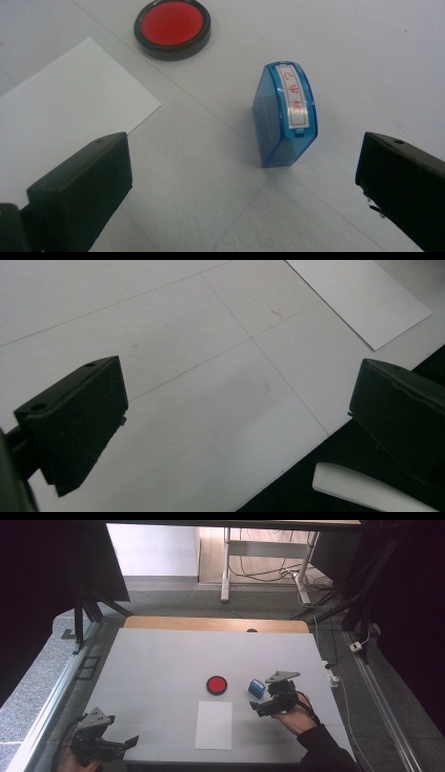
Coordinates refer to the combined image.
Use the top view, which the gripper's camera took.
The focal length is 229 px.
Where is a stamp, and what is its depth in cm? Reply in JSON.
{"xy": [286, 114], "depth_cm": 11.3}
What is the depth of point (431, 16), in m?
0.214
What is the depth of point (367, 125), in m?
0.170
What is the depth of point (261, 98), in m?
0.147
